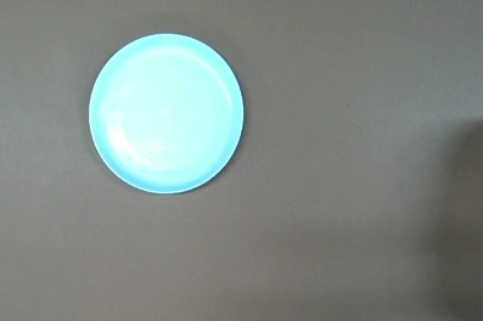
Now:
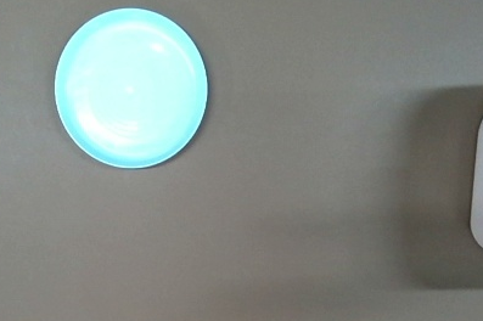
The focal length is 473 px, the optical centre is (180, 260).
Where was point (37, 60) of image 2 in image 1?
[72, 83]
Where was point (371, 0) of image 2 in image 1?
[414, 29]
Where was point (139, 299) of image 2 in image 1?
out of view
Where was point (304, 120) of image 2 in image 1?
[341, 149]
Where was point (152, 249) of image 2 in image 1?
[181, 275]
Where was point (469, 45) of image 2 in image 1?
out of view
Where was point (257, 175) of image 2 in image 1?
[290, 204]
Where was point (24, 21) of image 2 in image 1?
[62, 44]
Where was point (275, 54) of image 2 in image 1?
[313, 81]
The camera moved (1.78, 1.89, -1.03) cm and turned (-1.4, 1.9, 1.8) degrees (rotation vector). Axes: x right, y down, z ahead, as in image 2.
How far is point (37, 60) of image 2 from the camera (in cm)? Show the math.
Same point in image 1: (72, 83)
Lens distortion: small
Corrected for the turn = (72, 83) rotated by (1.4, -1.9, -1.8) degrees = (48, 72)
Disparity in y = 72 - 60 = 12 px
Pixels from centre = 72 - 260 = -188 px
Depth = (focal length × move down - pixels from centre × move ahead) / disparity = (473 × 1.89 - (-188) × (-1.03)) / 12 = (893.97 - 193.64) / 12 = 700.33 / 12 = 58.4 cm
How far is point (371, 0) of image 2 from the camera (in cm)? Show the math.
Same point in image 1: (414, 29)
Lens distortion: small
Corrected for the turn = (414, 29) rotated by (1.4, -1.9, -1.8) degrees = (390, 11)
Disparity in x = 390 - 371 = 19 px
Pixels from centre = 390 - 180 = 210 px
Depth = (focal length × move right - pixels from centre × move ahead) / disparity = (473 × 1.78 - 210 × (-1.03)) / 19 = (841.94 - (-216.3)) / 19 = 1058.24 / 19 = 55.7 cm
